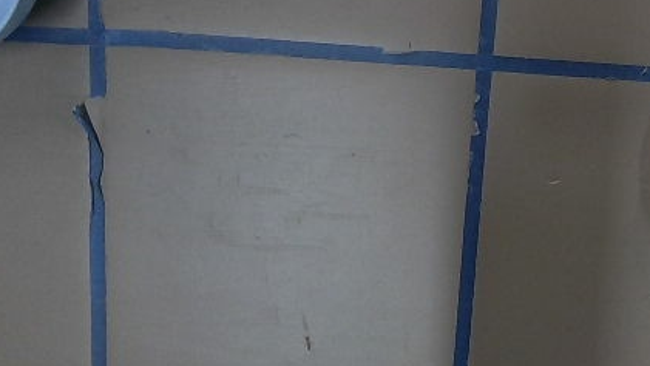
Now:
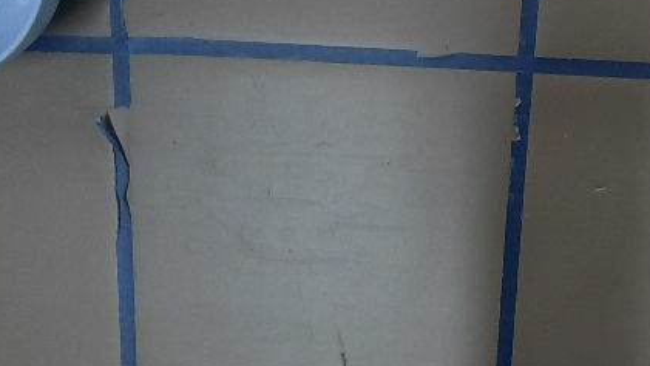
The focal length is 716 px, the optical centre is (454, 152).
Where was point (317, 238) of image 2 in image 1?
[284, 225]
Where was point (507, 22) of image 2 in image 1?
[467, 22]
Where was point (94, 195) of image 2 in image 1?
[69, 181]
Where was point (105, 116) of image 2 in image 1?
[81, 105]
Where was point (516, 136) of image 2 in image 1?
[475, 131]
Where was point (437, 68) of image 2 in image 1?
[401, 65]
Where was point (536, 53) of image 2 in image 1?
[495, 52]
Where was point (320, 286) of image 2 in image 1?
[286, 272]
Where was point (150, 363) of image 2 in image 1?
[120, 345]
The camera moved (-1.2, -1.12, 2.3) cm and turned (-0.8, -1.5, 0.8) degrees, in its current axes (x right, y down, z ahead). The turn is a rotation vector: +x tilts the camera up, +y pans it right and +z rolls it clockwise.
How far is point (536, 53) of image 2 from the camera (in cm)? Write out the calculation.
In image 1: (495, 52)
Lens distortion: small
Without the rotation = (495, 52) rotated by (0.8, 1.5, -0.8) degrees = (512, 41)
Parallax in x = 512 - 536 = -24 px
Pixels from centre = 512 - 454 = 58 px
Depth = (focal length * move right - pixels from centre * move ahead) / parallax = (716 * (-1.2) - 58 * 2.3) / (-24) = (-859.2 - 133.4) / (-24) = -992.6 / (-24) = 41.4 cm
